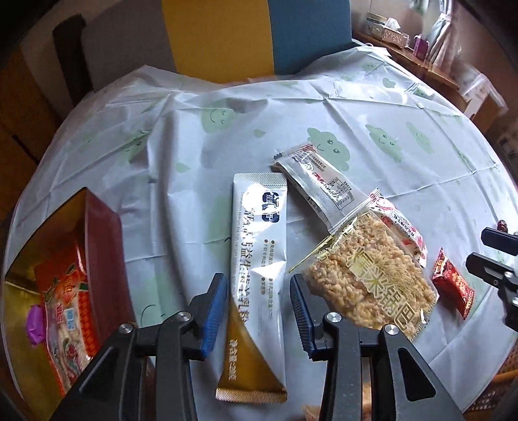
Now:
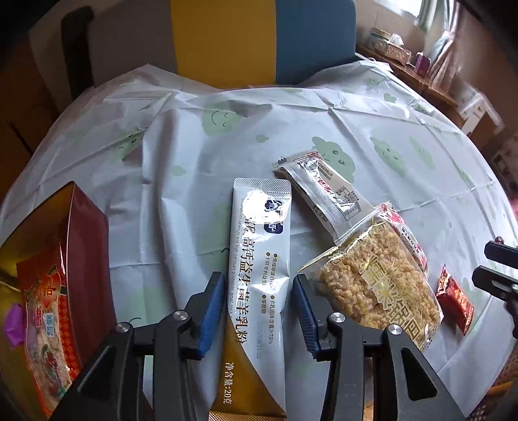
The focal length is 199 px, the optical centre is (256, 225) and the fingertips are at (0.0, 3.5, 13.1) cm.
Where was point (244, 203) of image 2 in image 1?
[244, 196]
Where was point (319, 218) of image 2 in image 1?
[313, 209]
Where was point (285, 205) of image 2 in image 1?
[281, 196]
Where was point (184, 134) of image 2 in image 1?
[185, 133]
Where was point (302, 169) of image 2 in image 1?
[297, 163]
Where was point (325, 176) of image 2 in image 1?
[318, 168]
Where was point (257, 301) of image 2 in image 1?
[257, 283]
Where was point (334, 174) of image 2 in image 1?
[327, 166]
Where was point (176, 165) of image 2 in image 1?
[179, 163]
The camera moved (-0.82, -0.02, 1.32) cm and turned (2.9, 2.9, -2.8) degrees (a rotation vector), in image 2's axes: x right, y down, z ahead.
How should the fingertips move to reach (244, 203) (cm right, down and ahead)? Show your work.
Same point in image 1: (244, 196)
Lens distortion: small
Corrected for the turn = (244, 196) rotated by (-2.9, -2.9, 2.8) degrees = (235, 205)
Shift in x = 235 - 244 = -9 px, too small to triangulate
Depth by eye: about 13.9 cm
Right of the camera = (x - centre x) * depth / focal length = (244 - 256) * 13.9 / 199 = -0.8 cm
Down from the camera = (y - centre y) * depth / focal length = (203 - 225) * 13.9 / 199 = -1.5 cm
Offset = (right, down, depth) - fingertips = (-0.8, -1.5, 13.9) - (0.0, 3.5, 13.1) = (-0.8, -5.0, 0.8) cm
Between the fingers? no
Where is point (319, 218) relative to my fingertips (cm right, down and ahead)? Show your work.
Same point in image 1: (313, 209)
Lens distortion: small
Corrected for the turn = (313, 209) rotated by (-2.9, -2.9, 2.8) degrees = (303, 222)
Shift in x = 303 - 319 = -16 px
Pixels from centre = 303 - 256 = 47 px
Depth = (focal length * move right - pixels from centre * move ahead) / shift = (199 * (-0.82) - 47 * 1.32) / (-16) = (-163.18 - 62.04) / (-16) = -225.22 / (-16) = 14.1 cm
Right of the camera = (x - centre x) * depth / focal length = (319 - 256) * 14.1 / 199 = 4.5 cm
Down from the camera = (y - centre y) * depth / focal length = (218 - 225) * 14.1 / 199 = -0.5 cm
Offset = (right, down, depth) - fingertips = (4.5, -0.5, 14.1) - (0.0, 3.5, 13.1) = (4.5, -4.0, 1.0) cm
Between the fingers? no
